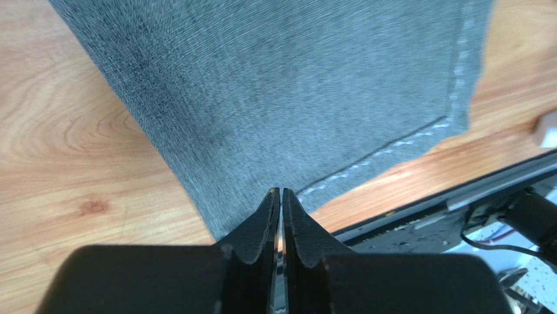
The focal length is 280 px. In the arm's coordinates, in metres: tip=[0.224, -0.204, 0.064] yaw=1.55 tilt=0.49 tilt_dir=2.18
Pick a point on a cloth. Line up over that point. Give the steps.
Cloth: pixel (293, 94)
Where the gripper would land: (249, 144)
Gap right in the image ≈ 0.030 m
Gap up in the image ≈ 0.032 m
Image right, in the arm's axes = (cos(yaw), sin(yaw)) = (cos(1.55), sin(1.55)) = (0.021, 1.000)
Image up, in the arm's axes = (-sin(yaw), cos(yaw)) = (-1.000, 0.021)
Move = gap right * image right + gap up * image up = 0.030 * (0.021, 1.000) + 0.032 * (-1.000, 0.021) = (-0.031, 0.031) m
Target = tip + move = (0.224, -0.204) + (-0.031, 0.031) = (0.193, -0.173) m
Distance to move = sqrt((-0.031)^2 + 0.031^2) = 0.044 m
Lined up to begin with (within 0.02 m)? 0.044 >= 0.02, so no
